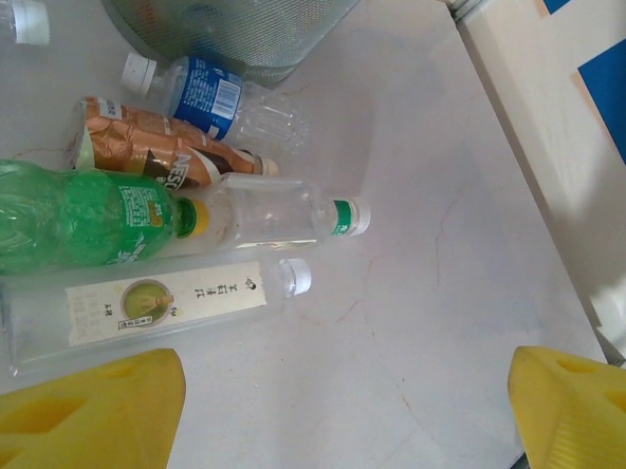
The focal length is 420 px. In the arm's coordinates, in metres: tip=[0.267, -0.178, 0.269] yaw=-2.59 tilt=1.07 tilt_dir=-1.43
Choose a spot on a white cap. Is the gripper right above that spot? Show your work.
White cap: at (32, 20)
Where the gripper would land: (129, 413)
Offset right in the image ~ -0.125 m
Offset up in the image ~ 0.247 m
Image right, in the arm's axes = (cos(yaw), sin(yaw)) = (cos(-2.59), sin(-2.59)) = (-0.852, -0.524)
Image up, in the arm's axes = (-sin(yaw), cos(yaw)) = (0.524, -0.852)
Move = offset right * image right + offset up * image up = -0.125 * (-0.852, -0.524) + 0.247 * (0.524, -0.852) = (0.236, -0.145) m
Target = tip + move = (0.267, -0.178) + (0.236, -0.145) = (0.503, -0.323) m
Length of the move = sqrt(0.236**2 + (-0.145)**2) = 0.277 m
Lined up (within 0.02 m)? 0.277 >= 0.02, so no
